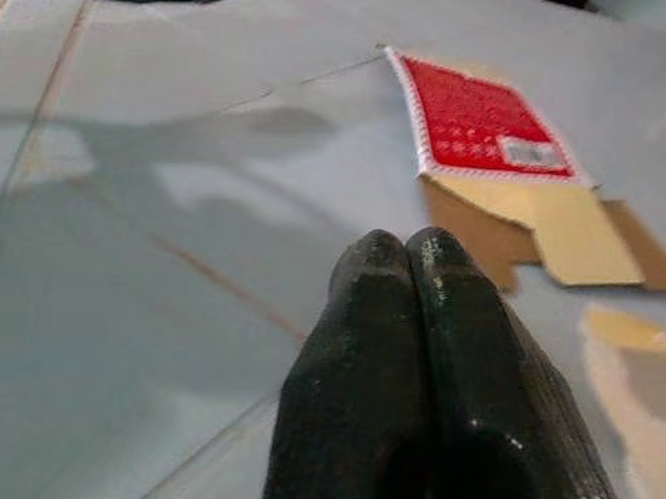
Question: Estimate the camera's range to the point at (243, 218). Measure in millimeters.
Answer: 171

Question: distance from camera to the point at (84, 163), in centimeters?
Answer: 17.2

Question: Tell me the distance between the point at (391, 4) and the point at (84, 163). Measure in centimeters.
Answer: 23.6

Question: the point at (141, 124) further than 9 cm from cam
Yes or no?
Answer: Yes

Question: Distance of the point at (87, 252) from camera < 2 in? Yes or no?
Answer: No

